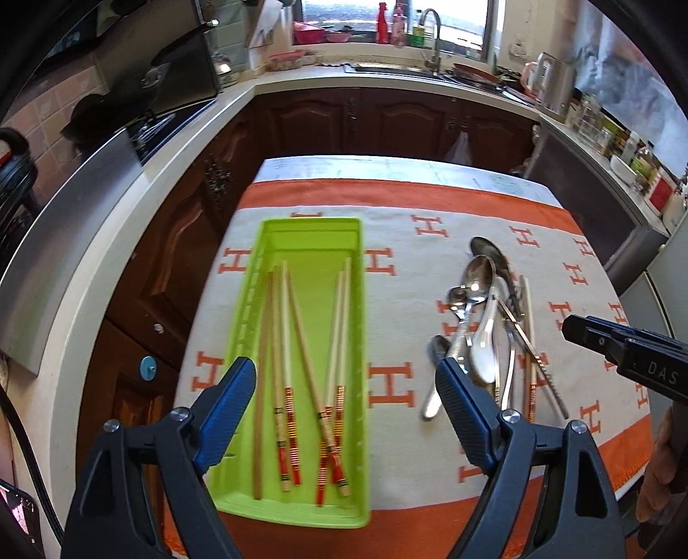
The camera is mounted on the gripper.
depth reading for the white ceramic spoon @ 483,344 - 24 cm
line length the white cloth @ 430,430 to the stove @ 152,135 - 77 cm
d(the lime green tray @ 316,228, the white ceramic spoon @ 483,344) - 23 cm
camera-to-white cloth @ 430,430 distance - 21 cm
lens-to-stove @ 152,135 distance - 43 cm
the spot at 350,493–the spot at 195,166 distance - 57 cm
larger camera distance the lime green tray @ 316,228 or the spot at 350,493 - the lime green tray @ 316,228
